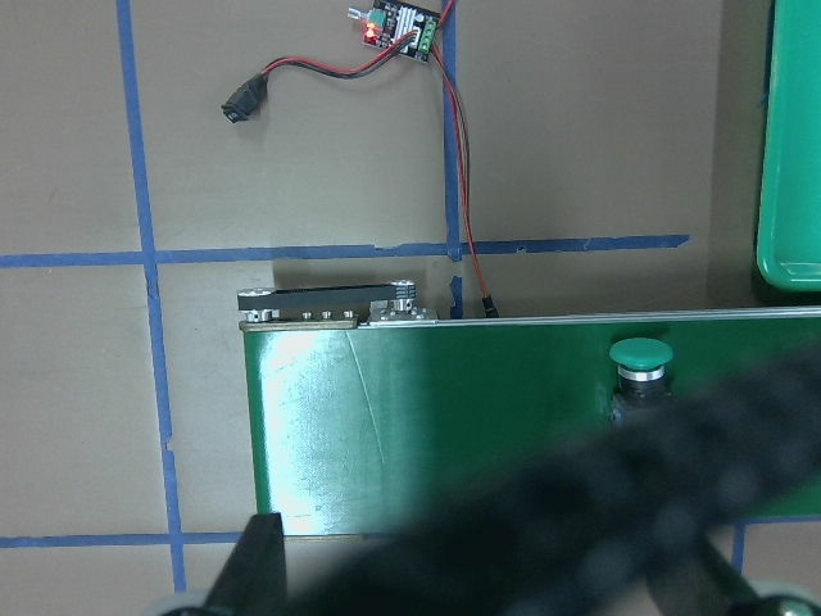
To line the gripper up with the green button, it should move 0.132 metres to the right and 0.003 metres up.
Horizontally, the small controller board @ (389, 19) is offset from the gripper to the left.
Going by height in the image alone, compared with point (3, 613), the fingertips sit higher.
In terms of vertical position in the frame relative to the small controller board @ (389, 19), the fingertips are further down.
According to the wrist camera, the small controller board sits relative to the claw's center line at 0.238 metres up.
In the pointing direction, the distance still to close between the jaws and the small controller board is 0.304 metres.
